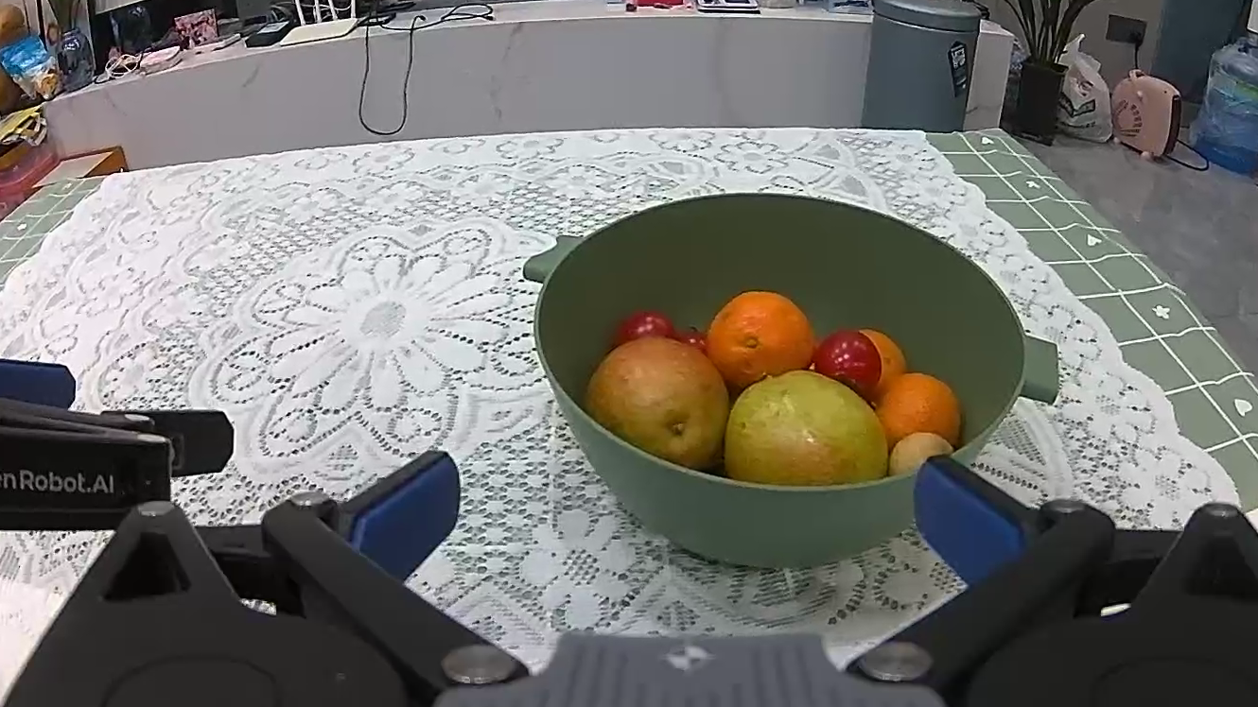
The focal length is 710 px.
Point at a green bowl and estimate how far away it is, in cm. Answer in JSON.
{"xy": [985, 308], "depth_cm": 29.9}
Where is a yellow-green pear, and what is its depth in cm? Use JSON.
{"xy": [805, 431], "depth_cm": 25.6}
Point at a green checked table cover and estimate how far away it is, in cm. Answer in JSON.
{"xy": [1174, 336], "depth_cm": 40.0}
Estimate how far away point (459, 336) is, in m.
0.40
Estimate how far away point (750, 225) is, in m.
0.36
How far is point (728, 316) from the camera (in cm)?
31.0
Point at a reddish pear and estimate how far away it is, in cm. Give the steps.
Location: (658, 403)
Endpoints: (592, 374), (727, 419)
Apparent size = sqrt((727 - 592)^2 + (419 - 374)^2) = 142 px
True size ≈ 5.7 cm
Distance = focal length * true size / apparent size = 710 * 5.7 / 142 = 28.5 cm
